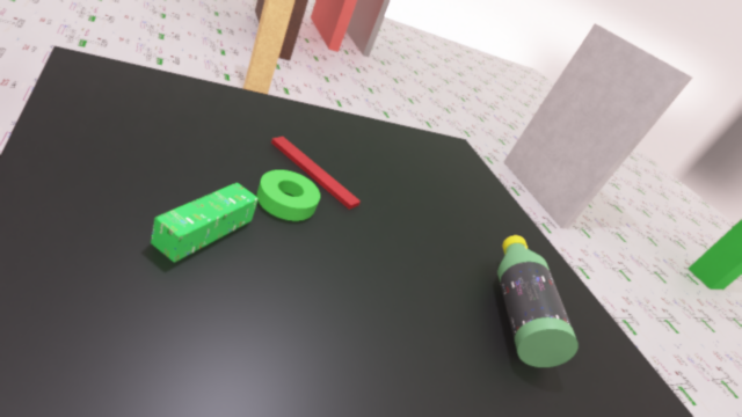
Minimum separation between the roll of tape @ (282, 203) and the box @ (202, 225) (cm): 2.9
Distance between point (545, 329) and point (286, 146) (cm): 39.9
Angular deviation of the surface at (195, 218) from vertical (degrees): 90
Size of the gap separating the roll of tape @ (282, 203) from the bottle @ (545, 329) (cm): 23.9
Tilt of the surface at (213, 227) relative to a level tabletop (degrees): 89
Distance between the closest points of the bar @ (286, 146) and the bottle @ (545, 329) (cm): 19.4
